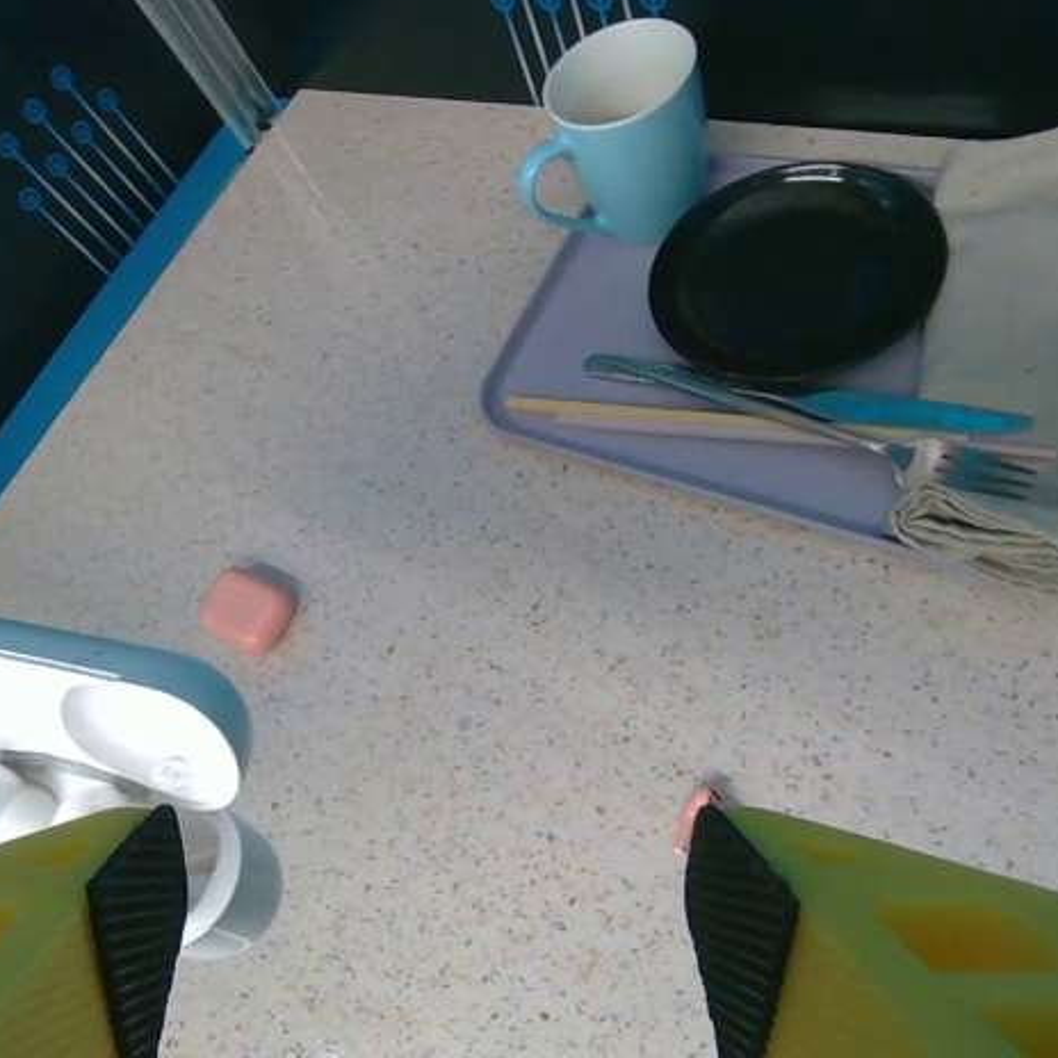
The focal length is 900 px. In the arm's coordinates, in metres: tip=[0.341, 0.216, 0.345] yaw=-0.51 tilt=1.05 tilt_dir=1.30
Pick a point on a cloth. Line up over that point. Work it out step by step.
Cloth: at (1034, 352)
Where the gripper would land: (756, 999)
Offset right in the image ≈ 0.174 m
Offset up in the image ≈ 0.257 m
Image right, in the arm's axes = (cos(yaw), sin(yaw)) = (cos(-0.51), sin(-0.51)) = (0.873, -0.488)
Image up, in the arm's axes = (-sin(yaw), cos(yaw)) = (0.488, 0.873)
Move = offset right * image right + offset up * image up = 0.174 * (0.873, -0.488) + 0.257 * (0.488, 0.873) = (0.277, 0.139) m
Target = tip + move = (0.341, 0.216) + (0.277, 0.139) = (0.618, 0.355) m
Distance to move = sqrt(0.277^2 + 0.139^2) = 0.310 m
Lined up to begin with (within 0.02 m)? 0.310 >= 0.02, so no
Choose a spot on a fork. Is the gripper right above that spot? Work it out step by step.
Fork: at (760, 409)
Where the gripper would land: (756, 999)
Offset right in the image ≈ 0.053 m
Offset up in the image ≈ 0.263 m
Image right, in the arm's axes = (cos(yaw), sin(yaw)) = (cos(-0.51), sin(-0.51)) = (0.873, -0.488)
Image up, in the arm's axes = (-sin(yaw), cos(yaw)) = (0.488, 0.873)
Move = offset right * image right + offset up * image up = 0.053 * (0.873, -0.488) + 0.263 * (0.488, 0.873) = (0.175, 0.204) m
Target = tip + move = (0.341, 0.216) + (0.175, 0.204) = (0.516, 0.420) m
Distance to move = sqrt(0.175^2 + 0.204^2) = 0.269 m
Lined up (within 0.02 m)? 0.269 >= 0.02, so no
